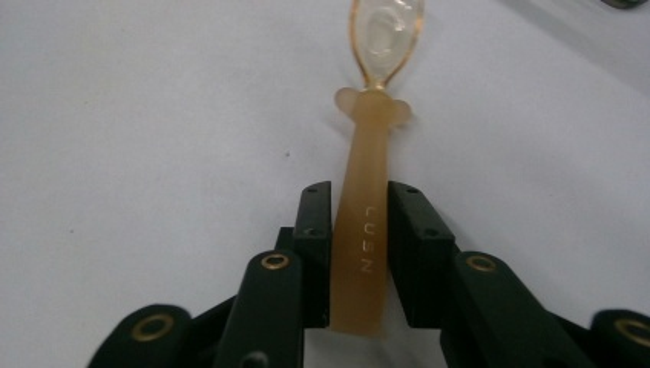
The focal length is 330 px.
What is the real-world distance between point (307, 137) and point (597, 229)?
0.100m

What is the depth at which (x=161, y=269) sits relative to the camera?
0.108 meters

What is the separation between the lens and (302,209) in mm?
81

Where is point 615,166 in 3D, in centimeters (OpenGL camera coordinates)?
(9.9, 0.6, -11.3)

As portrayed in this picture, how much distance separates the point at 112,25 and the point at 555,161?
0.180m

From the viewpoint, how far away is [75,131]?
0.124 meters

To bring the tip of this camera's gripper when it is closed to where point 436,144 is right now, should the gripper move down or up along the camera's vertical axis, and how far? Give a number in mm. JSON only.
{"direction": "up", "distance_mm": 20}

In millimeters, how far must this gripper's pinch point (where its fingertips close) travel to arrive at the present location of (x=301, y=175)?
20

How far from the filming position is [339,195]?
9.3cm

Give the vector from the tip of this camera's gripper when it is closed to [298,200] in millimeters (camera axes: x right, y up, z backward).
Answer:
(-18, 1, -1)

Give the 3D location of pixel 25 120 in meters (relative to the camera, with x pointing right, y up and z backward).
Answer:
(-0.114, 0.024, -0.126)

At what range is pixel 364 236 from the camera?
3.29 inches

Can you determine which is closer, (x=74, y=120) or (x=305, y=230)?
(x=305, y=230)

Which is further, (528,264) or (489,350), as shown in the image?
(528,264)

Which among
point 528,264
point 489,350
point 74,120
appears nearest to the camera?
point 489,350

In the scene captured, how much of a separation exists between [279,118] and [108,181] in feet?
0.213

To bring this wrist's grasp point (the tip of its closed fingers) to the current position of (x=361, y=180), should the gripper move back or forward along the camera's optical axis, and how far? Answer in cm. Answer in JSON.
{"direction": "back", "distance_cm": 2.4}

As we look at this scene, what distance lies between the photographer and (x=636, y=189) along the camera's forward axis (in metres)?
0.110

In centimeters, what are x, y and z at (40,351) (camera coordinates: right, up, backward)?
(-8.7, -5.2, -10.2)

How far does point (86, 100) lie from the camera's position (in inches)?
5.04

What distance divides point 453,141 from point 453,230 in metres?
0.032

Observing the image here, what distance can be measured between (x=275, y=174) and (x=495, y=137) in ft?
0.259

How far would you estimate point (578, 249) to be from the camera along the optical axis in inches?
4.13

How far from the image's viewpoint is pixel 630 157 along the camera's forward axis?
113mm

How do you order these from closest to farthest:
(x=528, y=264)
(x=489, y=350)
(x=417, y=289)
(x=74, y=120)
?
1. (x=489, y=350)
2. (x=417, y=289)
3. (x=528, y=264)
4. (x=74, y=120)

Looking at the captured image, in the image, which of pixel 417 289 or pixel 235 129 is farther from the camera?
pixel 235 129
